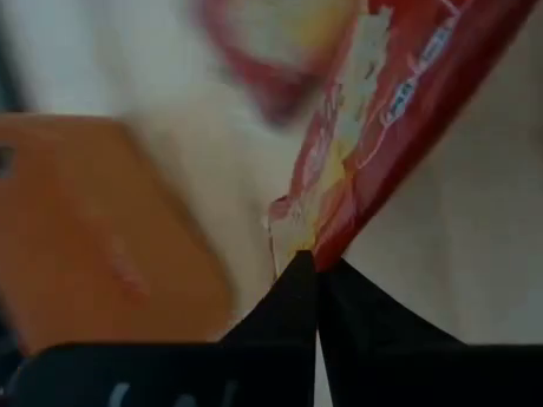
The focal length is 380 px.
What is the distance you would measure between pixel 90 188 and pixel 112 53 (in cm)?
13.6

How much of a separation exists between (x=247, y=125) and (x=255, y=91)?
0.025m

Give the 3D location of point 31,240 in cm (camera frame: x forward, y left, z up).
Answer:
(41.4, 25.6, -3.9)

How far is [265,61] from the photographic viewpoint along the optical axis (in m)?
0.244

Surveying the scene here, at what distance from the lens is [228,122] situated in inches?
11.05

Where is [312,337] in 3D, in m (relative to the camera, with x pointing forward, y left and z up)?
(0.062, -0.007, -0.022)

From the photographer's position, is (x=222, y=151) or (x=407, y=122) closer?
(x=407, y=122)

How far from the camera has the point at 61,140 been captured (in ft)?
1.066

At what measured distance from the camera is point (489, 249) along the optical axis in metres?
0.181

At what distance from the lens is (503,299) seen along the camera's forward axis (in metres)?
0.182

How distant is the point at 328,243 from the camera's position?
0.094 m

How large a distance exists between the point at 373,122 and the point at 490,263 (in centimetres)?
13.9

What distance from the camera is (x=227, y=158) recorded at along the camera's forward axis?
0.955 feet

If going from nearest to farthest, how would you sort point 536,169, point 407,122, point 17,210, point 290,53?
1. point 407,122
2. point 536,169
3. point 290,53
4. point 17,210

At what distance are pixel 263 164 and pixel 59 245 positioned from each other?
28.6 centimetres

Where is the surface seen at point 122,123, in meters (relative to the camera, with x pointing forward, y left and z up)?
(0.379, 0.146, 0.079)

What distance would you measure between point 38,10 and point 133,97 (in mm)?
206

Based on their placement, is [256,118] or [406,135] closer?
[406,135]

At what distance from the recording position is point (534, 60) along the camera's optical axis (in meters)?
0.151

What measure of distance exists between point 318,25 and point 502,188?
0.129 metres

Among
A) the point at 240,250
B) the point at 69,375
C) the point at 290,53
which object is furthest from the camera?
the point at 240,250

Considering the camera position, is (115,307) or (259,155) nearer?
(259,155)

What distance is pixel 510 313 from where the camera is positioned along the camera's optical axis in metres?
0.182
